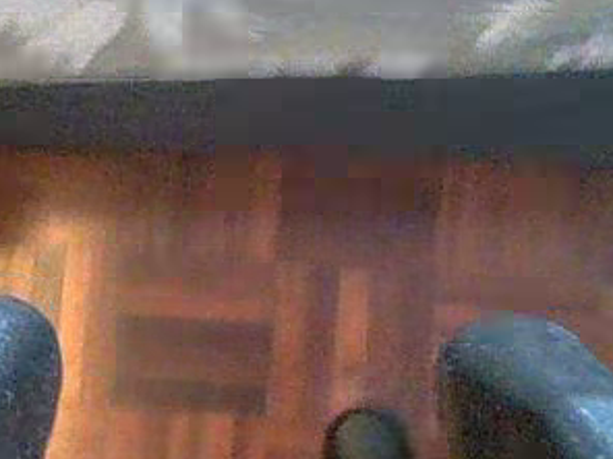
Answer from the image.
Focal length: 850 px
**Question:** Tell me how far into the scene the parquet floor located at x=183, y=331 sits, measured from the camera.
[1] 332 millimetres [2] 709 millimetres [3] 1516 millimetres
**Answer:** [2]

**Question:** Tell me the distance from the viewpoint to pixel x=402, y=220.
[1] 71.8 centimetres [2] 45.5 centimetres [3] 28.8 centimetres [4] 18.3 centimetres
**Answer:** [1]

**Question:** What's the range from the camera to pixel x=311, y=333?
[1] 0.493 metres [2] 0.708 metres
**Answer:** [2]

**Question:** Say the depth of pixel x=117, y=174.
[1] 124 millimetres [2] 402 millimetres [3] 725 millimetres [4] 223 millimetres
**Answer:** [3]

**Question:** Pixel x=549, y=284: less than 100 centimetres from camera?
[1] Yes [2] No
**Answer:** [1]

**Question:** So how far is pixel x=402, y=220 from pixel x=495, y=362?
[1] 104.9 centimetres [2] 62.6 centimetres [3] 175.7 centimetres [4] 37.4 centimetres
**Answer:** [2]

